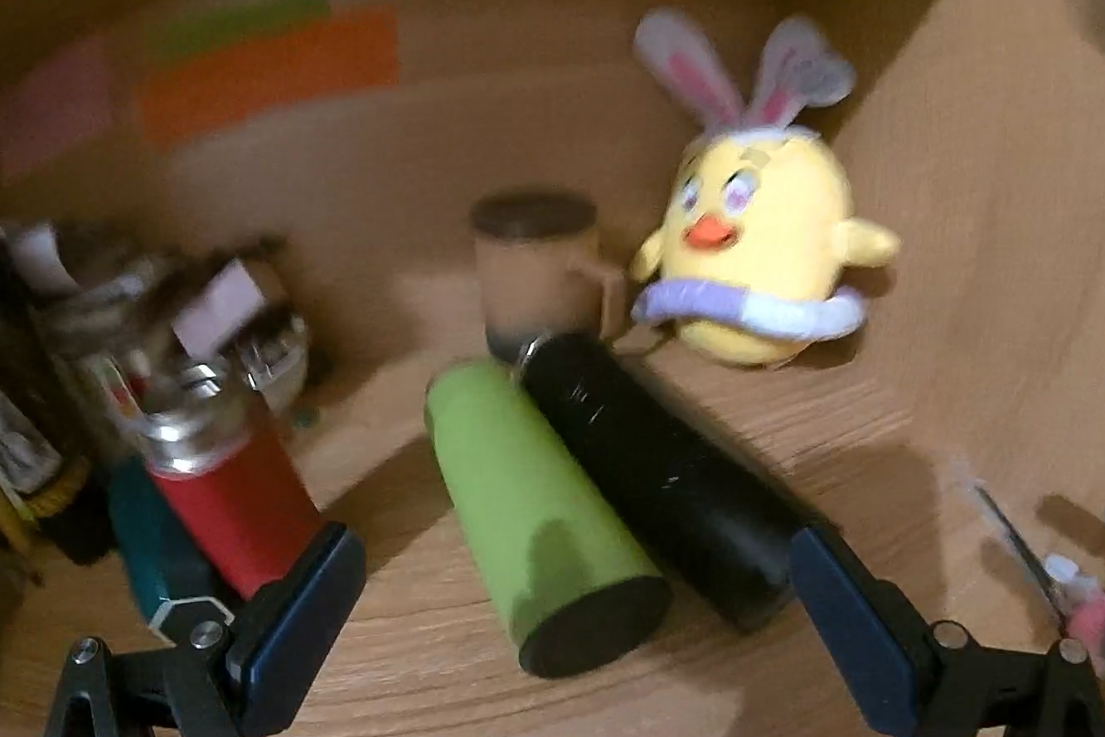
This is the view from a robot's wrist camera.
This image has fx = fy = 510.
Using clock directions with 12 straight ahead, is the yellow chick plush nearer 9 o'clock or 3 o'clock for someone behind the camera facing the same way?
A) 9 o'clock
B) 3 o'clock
B
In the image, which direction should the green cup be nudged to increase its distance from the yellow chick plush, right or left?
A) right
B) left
B
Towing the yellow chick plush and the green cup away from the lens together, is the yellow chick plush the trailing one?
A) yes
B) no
B
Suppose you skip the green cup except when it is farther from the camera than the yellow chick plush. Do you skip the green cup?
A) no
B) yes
B
